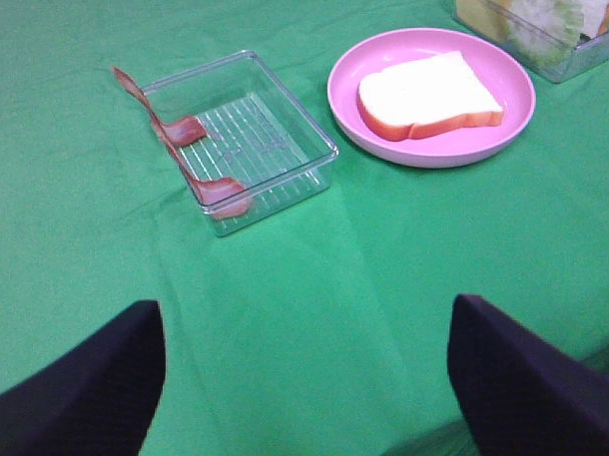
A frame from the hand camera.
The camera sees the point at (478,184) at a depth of 18.4 in.
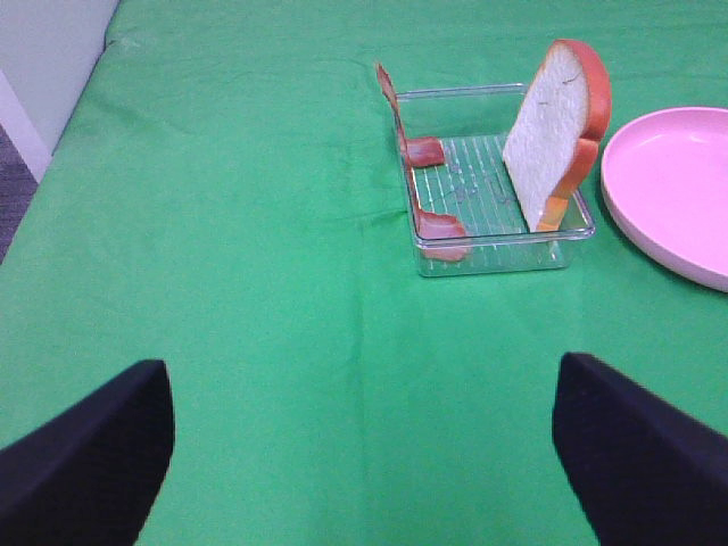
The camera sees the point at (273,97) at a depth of 24.1 in.
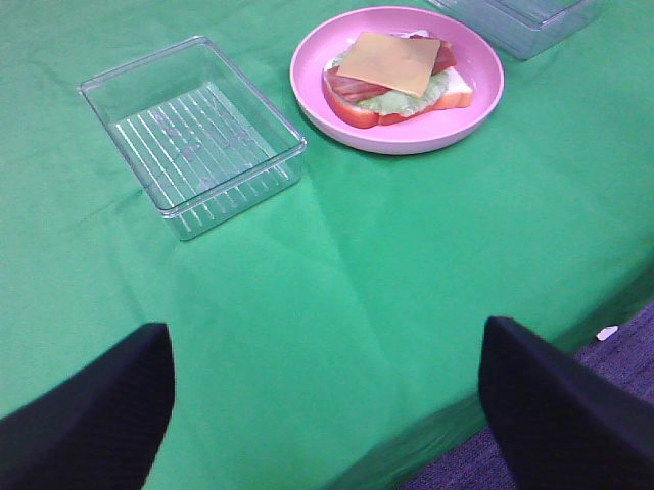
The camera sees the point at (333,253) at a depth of 16.3 in.
